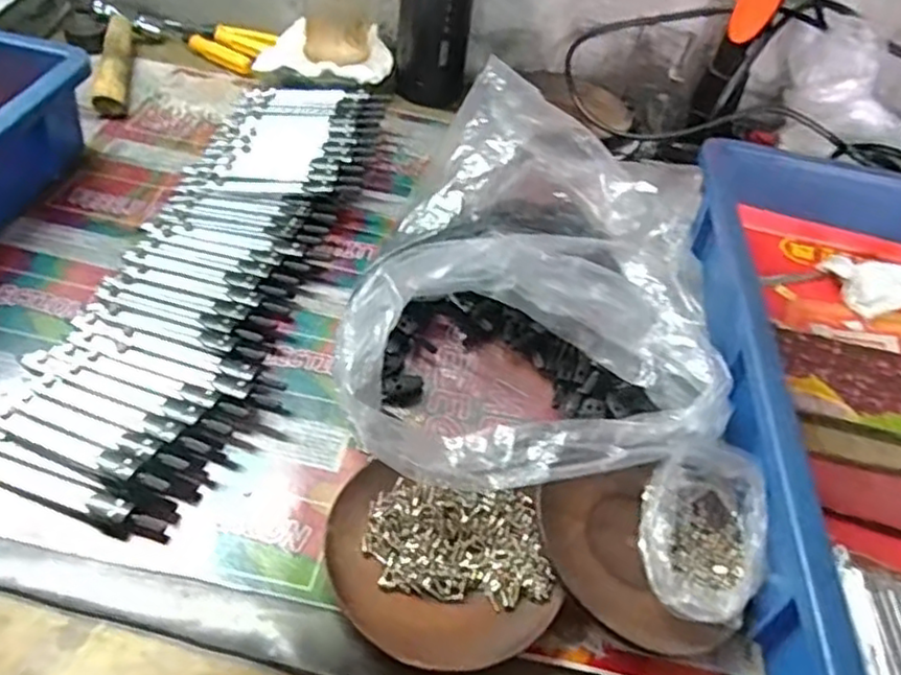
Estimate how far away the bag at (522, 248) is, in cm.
45.0
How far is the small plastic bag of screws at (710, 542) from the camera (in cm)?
35.0
